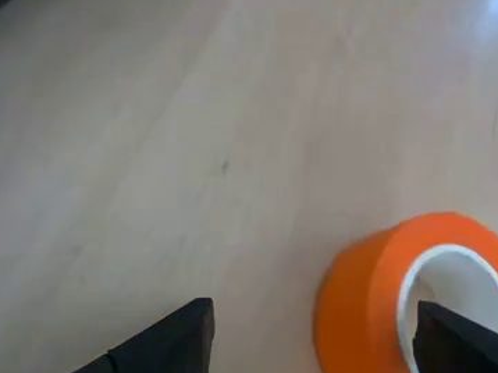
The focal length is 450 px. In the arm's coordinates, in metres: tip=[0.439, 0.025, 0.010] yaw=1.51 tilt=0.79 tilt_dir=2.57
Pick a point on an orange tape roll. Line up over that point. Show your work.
Orange tape roll: at (377, 336)
Where the gripper would land: (283, 326)
Offset right in the image: about 0.013 m
Offset up in the image: about -0.004 m
Image right, in the arm's axes = (cos(yaw), sin(yaw)) = (cos(1.51), sin(1.51)) = (0.061, 0.998)
Image up, in the arm's axes = (-sin(yaw), cos(yaw)) = (-0.998, 0.061)
Move = offset right * image right + offset up * image up = 0.013 * (0.061, 0.998) + (-0.004) * (-0.998, 0.061) = (0.005, 0.013) m
Goal = tip + move = (0.439, 0.025) + (0.005, 0.013) = (0.444, 0.038) m
Length of the move = sqrt(0.005^2 + 0.013^2) = 0.014 m
Lined up before the move (within 0.02 m)? 0.014 < 0.02, so yes
